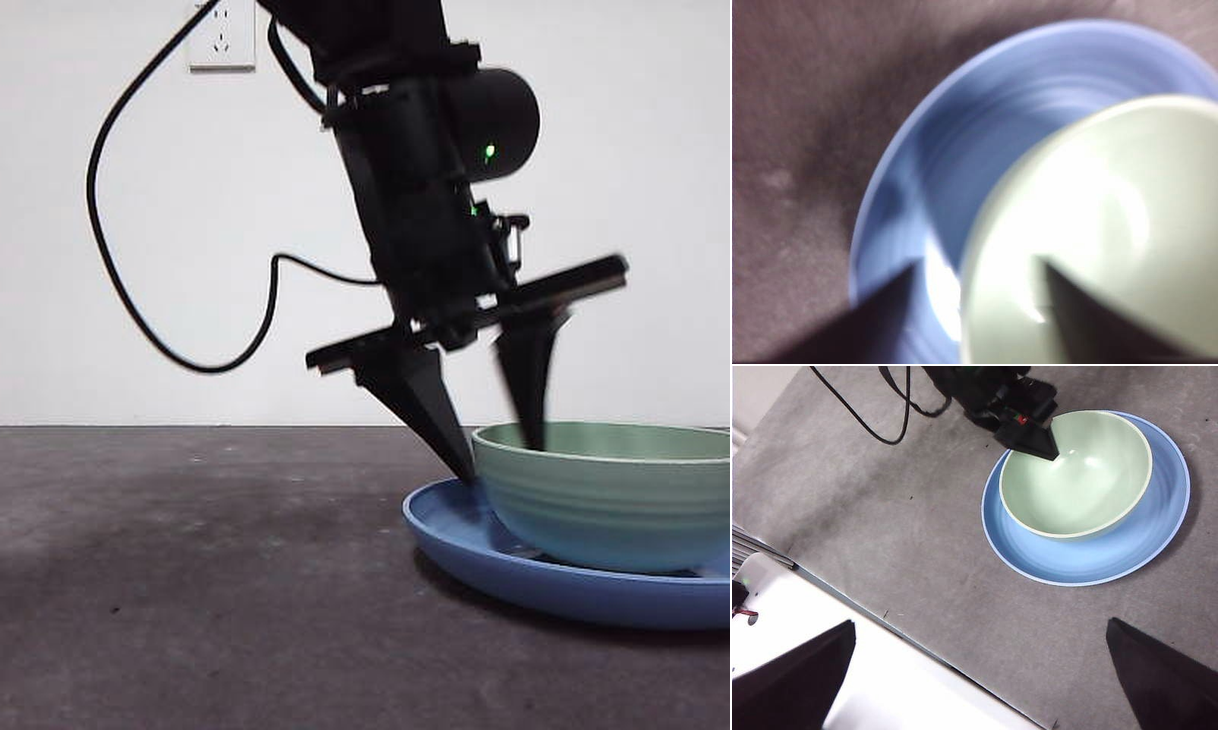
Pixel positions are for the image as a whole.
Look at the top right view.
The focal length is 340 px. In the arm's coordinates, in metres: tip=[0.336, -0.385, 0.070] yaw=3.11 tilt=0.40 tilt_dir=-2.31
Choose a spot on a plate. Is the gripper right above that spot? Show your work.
Plate: at (929, 152)
Going straight down, the gripper lands at: (962, 242)
Gap right in the picture ≈ -0.015 m
Gap up in the picture ≈ 0.042 m
Picture right, in the arm's axes = (cos(yaw), sin(yaw)) = (cos(3.11), sin(3.11)) = (-1.000, 0.032)
Picture up, in the arm's axes = (-sin(yaw), cos(yaw)) = (-0.032, -1.000)
Move = gap right · picture right + gap up · picture up = -0.015 · (-1.000, 0.032) + 0.042 · (-0.032, -1.000) = (0.014, -0.042) m
Target = tip + move = (0.336, -0.385) + (0.014, -0.042) = (0.350, -0.427) m
Distance to move = √(0.014² + (-0.042)²) = 0.044 m
Lined up (within 0.02 m)? 0.044 ≥ 0.02, so no
